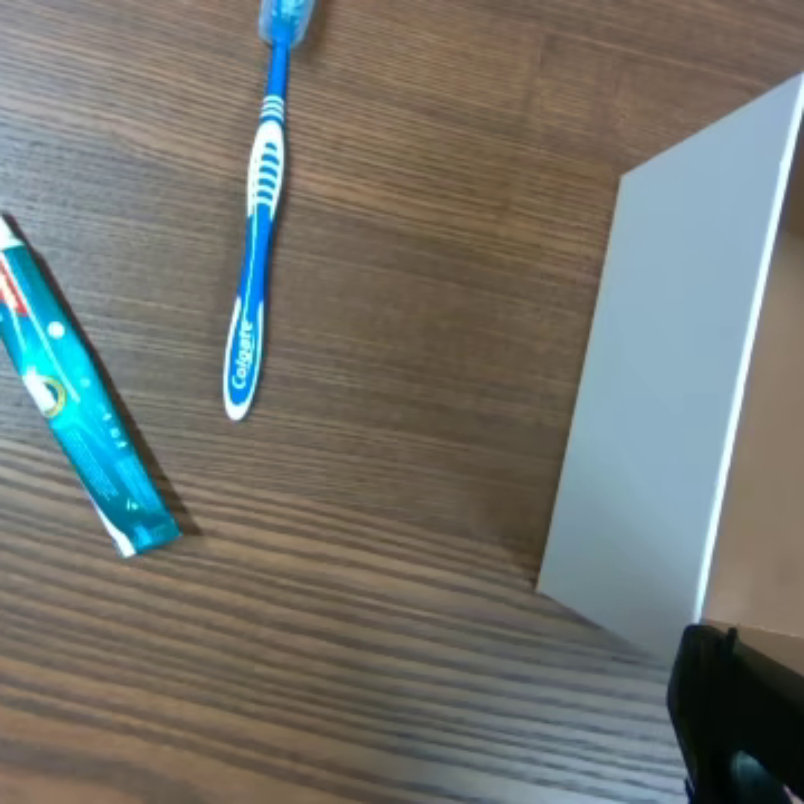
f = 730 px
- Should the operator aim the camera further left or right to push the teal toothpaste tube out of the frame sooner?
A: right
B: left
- A
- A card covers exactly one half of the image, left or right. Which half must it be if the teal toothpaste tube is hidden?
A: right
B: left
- B
